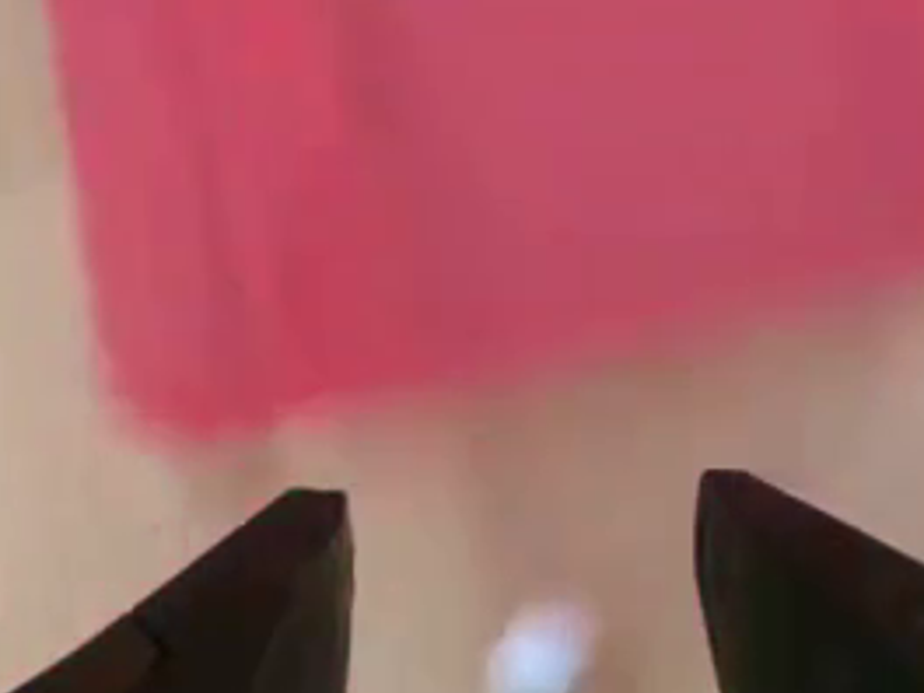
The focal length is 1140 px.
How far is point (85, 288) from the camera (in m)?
0.298
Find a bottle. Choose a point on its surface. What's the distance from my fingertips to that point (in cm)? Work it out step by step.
Where the fingertips would meet: pixel (527, 512), depth ≈ 10.9 cm
Bottle: pixel (540, 656), depth ≈ 25.4 cm
Ahead = object depth − fingertip depth = 25.4 − 10.9 = 14.5 cm
Right of the fingertips ≈ 1.7 cm
Down from the fingertips ≈ 5.7 cm
Total distance = √(ahead² + right² + down²) = √(14.5² + 1.7² + 5.7²) = 15.7 cm
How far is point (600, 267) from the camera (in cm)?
26.1
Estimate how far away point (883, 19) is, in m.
0.250
